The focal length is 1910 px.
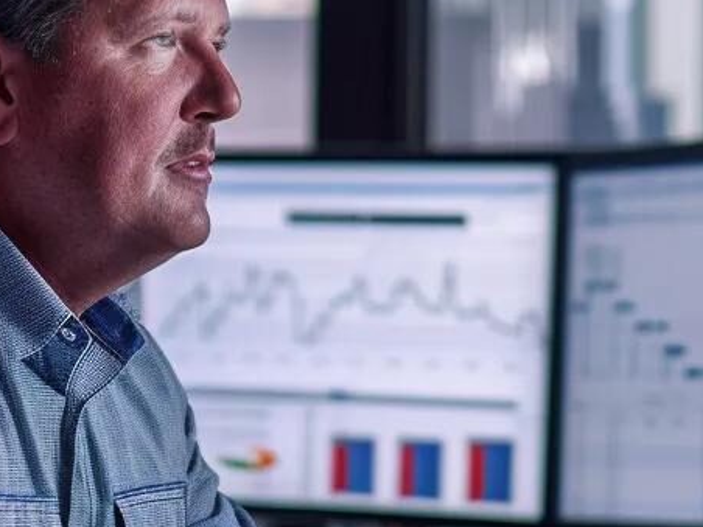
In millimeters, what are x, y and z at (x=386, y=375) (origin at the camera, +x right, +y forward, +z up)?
(40, 2195, -129)

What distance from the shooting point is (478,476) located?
215cm

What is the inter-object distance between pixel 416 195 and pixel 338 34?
679 millimetres

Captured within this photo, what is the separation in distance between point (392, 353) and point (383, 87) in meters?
0.71

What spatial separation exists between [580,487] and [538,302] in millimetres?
214

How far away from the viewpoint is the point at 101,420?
1450 mm

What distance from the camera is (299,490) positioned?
2226 millimetres

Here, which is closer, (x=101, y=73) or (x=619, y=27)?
(x=101, y=73)

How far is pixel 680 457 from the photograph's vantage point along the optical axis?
6.55ft

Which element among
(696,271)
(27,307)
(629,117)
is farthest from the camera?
(629,117)

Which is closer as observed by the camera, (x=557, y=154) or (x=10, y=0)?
(x=10, y=0)

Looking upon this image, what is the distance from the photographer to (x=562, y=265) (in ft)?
6.96

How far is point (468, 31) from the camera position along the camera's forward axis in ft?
9.72

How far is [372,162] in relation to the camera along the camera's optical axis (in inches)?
87.3

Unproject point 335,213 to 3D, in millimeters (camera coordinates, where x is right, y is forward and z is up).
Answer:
(-19, 2238, 58)

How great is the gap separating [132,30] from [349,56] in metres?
1.39

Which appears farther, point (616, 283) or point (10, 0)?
point (616, 283)

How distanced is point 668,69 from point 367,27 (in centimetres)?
54

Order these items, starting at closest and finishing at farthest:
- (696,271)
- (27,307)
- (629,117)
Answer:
(27,307), (696,271), (629,117)

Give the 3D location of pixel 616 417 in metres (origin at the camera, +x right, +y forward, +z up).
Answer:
(0.29, 2.06, -0.17)

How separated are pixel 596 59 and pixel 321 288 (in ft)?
3.58

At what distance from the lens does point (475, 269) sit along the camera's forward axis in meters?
2.18

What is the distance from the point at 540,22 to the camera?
329 centimetres
